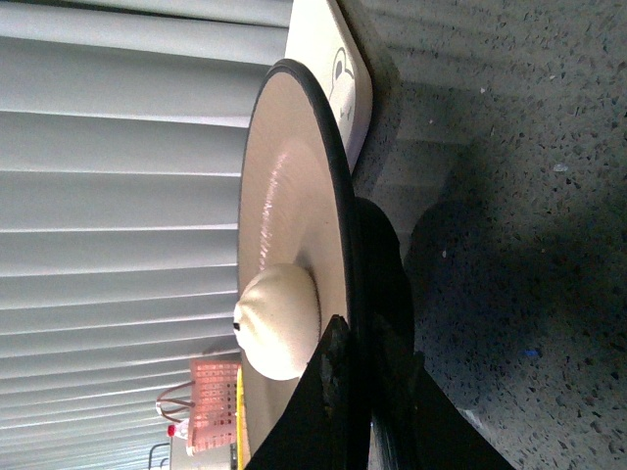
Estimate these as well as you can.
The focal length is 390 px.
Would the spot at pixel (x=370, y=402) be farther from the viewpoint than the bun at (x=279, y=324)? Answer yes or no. No
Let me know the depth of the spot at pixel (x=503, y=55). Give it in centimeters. 13.7 centimeters
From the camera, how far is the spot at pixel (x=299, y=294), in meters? 0.188 meters
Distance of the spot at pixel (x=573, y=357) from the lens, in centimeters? 11.0 centimeters
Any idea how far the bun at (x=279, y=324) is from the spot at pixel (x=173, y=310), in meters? 1.014 meters
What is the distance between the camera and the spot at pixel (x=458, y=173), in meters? 0.163 meters
